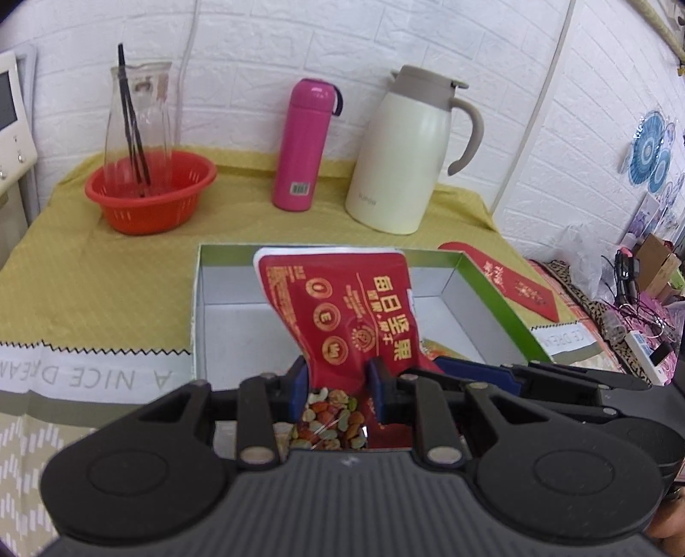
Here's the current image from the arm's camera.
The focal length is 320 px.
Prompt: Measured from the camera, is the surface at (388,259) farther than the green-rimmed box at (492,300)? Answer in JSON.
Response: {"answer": false}

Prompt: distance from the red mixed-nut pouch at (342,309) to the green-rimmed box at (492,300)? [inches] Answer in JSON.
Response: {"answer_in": 8}

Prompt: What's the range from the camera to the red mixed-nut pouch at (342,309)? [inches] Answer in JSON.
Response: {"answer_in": 6}

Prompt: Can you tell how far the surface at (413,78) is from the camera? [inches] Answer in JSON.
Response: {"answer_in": 15}

